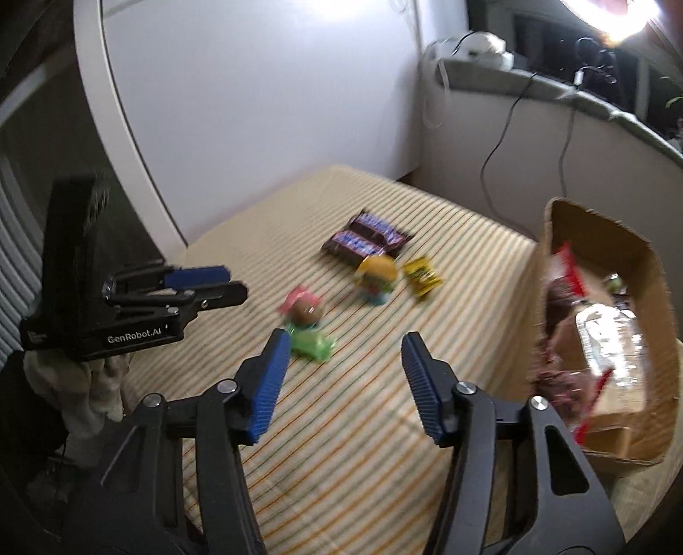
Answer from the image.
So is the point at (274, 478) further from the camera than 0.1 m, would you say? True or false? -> True.
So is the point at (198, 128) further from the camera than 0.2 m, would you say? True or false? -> True.
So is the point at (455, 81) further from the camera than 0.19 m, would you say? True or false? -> True.
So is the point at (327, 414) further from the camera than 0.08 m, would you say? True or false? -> True.
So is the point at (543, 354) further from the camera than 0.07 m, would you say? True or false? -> True.
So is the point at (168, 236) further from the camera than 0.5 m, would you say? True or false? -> False.
